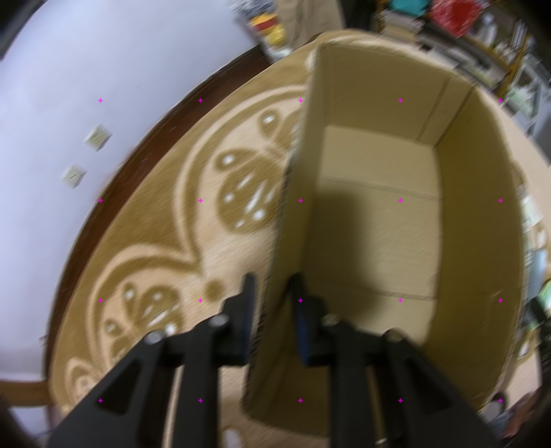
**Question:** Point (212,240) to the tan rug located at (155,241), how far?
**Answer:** 8.3 cm

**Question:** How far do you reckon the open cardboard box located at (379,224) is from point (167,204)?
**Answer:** 24.0 cm

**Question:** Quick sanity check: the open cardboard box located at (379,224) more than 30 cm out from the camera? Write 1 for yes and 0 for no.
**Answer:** 0

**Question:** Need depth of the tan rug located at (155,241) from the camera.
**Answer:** 23.2 cm

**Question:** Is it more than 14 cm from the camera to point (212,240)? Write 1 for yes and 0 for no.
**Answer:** 1

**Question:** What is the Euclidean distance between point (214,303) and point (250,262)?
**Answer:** 5.6 cm

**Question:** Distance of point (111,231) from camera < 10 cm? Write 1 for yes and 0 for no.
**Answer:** 0

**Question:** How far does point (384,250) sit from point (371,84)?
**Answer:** 14.8 cm

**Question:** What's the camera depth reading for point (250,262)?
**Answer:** 20.1 cm

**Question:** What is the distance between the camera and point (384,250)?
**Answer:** 17.1 cm

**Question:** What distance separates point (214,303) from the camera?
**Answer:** 19.5 cm

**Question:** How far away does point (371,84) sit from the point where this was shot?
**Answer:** 14.1 cm

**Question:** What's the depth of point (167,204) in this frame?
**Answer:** 24.4 cm

